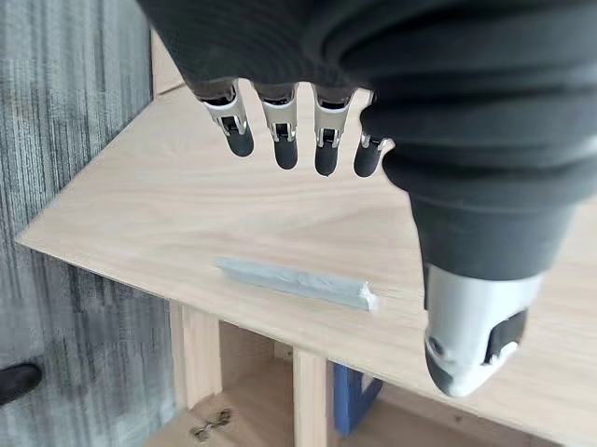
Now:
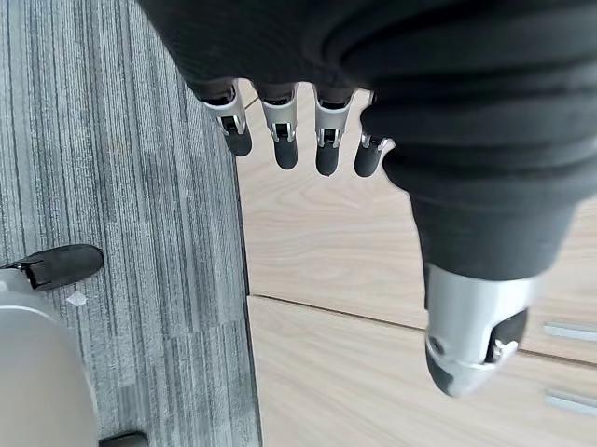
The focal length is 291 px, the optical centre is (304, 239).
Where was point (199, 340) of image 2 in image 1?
[112, 313]
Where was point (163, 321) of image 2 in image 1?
[73, 297]
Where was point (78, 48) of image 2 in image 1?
out of view
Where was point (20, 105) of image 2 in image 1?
out of view
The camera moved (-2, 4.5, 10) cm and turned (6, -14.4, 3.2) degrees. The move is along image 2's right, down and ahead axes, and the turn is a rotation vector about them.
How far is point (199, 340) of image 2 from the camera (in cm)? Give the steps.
Same point in image 1: (112, 313)
Lens distortion: small
Without the rotation = (112, 313) rotated by (-6, 14.4, -3.2) degrees = (204, 344)
Parallax in x = 204 - 199 = 5 px, too small to triangulate
Depth ≈ 66.5 cm
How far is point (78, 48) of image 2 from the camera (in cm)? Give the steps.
Same point in image 1: out of view, so can't triangulate
Depth ≈ 54.8 cm
